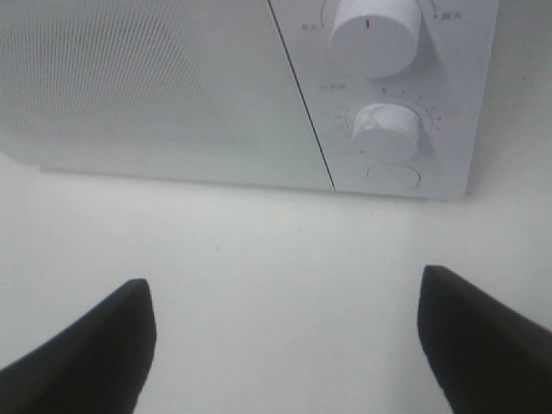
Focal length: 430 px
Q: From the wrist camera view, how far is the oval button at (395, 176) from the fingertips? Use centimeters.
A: I estimate 19 cm.
